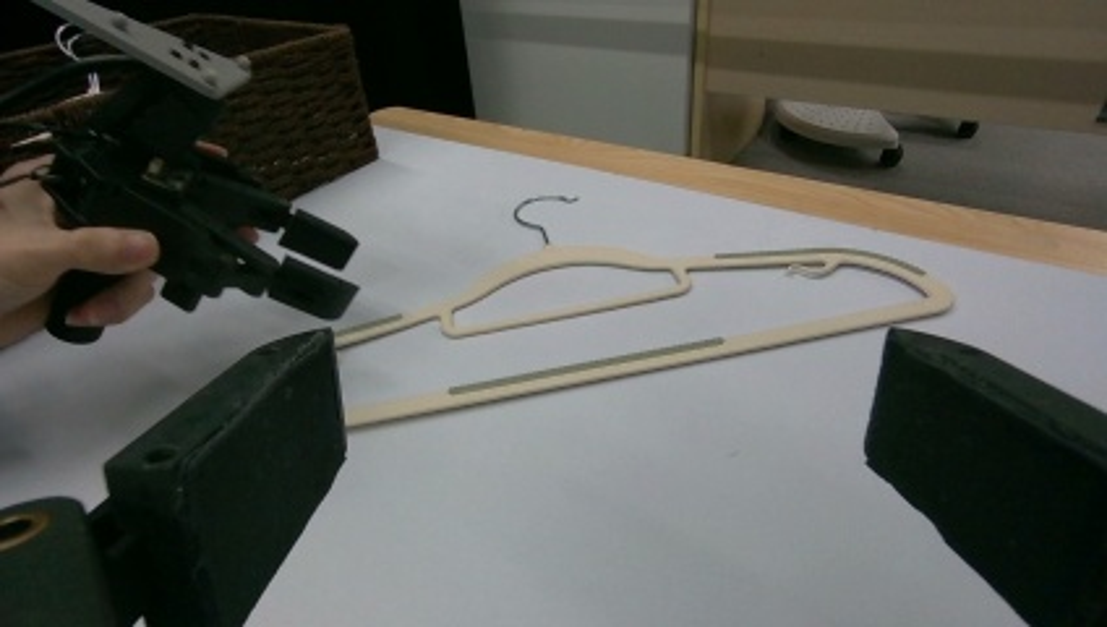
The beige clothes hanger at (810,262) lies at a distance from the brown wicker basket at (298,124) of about forty-two centimetres.
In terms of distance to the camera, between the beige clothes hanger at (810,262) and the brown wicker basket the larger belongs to the brown wicker basket.
